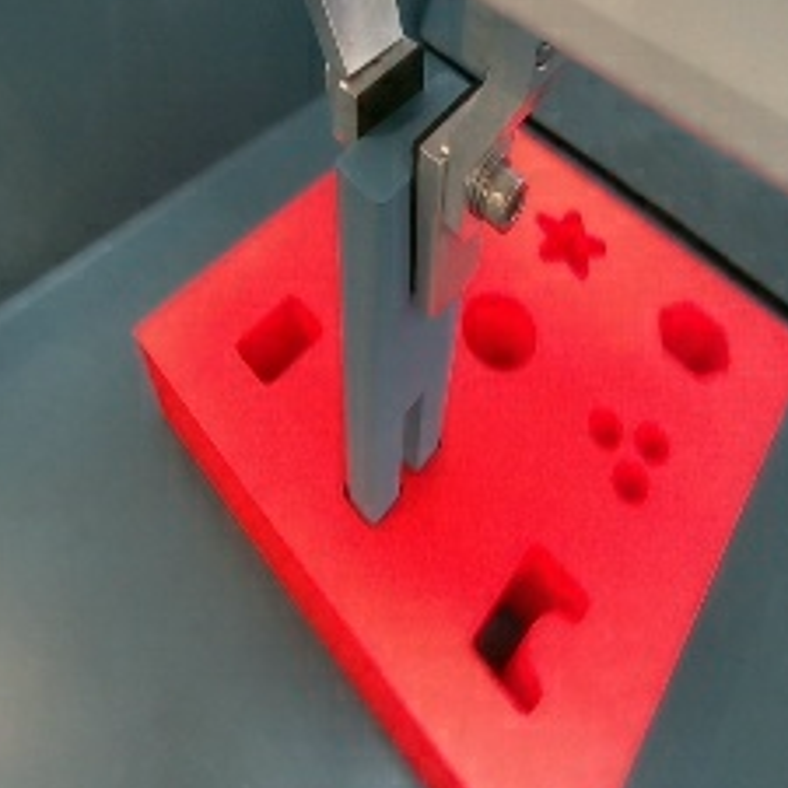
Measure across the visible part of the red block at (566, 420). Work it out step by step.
Actual size ≈ 23.8 cm
Opposite edges: (306, 612), (740, 292)
Size in the image = √((740 - 306)² + (612 - 292)²) = 539 px
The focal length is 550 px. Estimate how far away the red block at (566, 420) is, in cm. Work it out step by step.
Distance from the camera = focal length × actual size / size in the image = 550 × 23.8 / 539 = 24.3 cm
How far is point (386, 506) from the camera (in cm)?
20.0
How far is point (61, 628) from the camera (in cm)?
22.7
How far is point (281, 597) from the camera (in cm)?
23.8
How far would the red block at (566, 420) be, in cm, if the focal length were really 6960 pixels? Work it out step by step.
Distance from the camera = focal length × actual size / size in the image = 6960 × 23.8 / 539 = 307.3 cm
